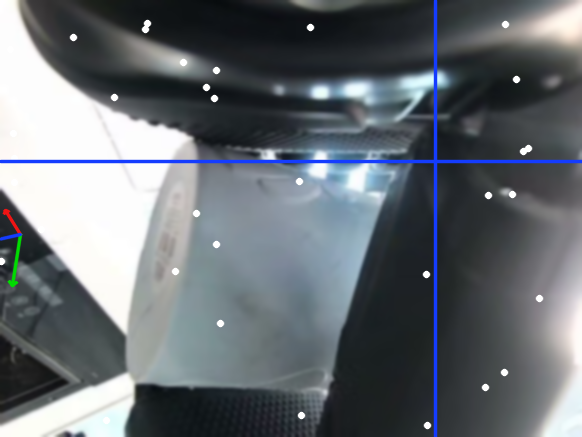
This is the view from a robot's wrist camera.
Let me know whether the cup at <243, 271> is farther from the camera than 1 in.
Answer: Yes
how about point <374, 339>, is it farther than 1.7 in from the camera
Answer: Yes
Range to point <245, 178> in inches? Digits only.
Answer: 3.2
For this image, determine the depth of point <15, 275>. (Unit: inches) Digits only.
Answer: 14.3
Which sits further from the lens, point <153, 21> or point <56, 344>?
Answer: point <56, 344>
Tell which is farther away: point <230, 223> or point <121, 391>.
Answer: point <121, 391>
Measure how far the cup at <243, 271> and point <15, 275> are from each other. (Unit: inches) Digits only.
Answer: 15.8
